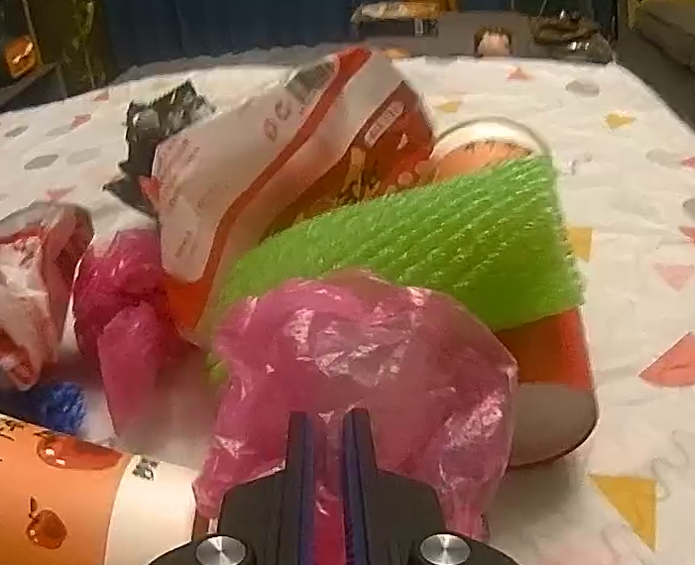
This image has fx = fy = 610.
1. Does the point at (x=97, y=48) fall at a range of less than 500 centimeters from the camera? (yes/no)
yes
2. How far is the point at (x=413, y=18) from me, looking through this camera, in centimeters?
It's 166.1 centimeters away.
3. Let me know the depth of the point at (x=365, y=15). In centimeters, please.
The depth is 169.3 centimeters.
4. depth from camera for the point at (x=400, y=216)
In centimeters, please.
Depth: 16.9 centimeters.
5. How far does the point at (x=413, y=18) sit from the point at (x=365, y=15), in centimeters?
It comes to 14.6 centimeters.
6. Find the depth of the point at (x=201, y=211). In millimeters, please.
That's 224 millimeters.
